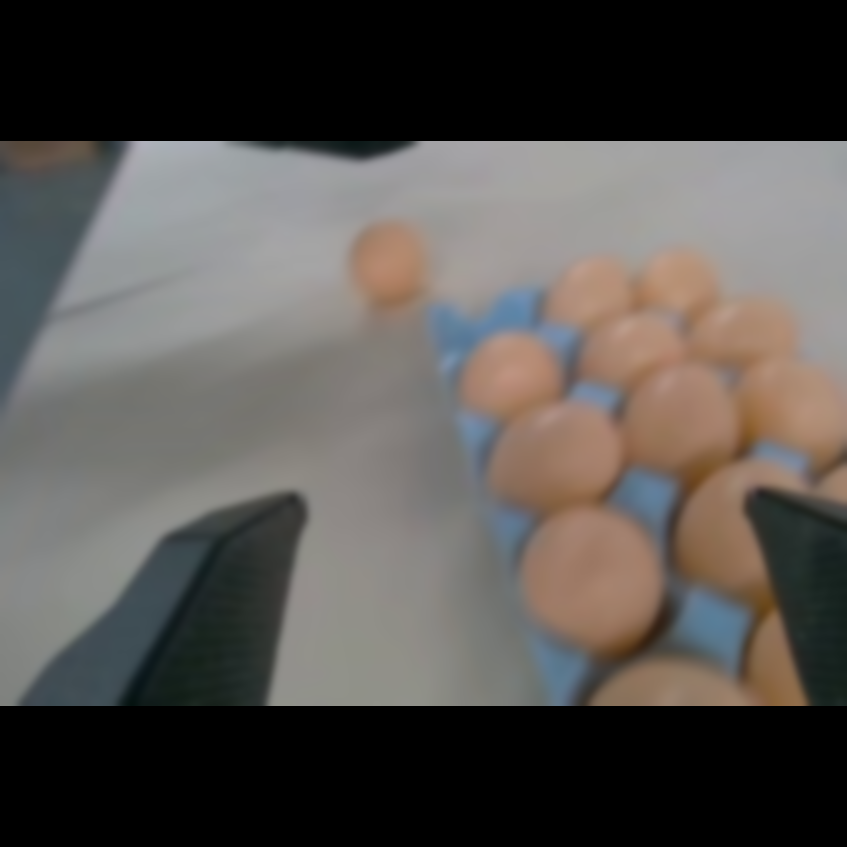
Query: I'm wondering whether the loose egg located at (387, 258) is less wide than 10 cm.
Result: yes
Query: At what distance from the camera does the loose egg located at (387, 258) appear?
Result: From the viewpoint of this photo, the loose egg located at (387, 258) is 34.1 cm away.
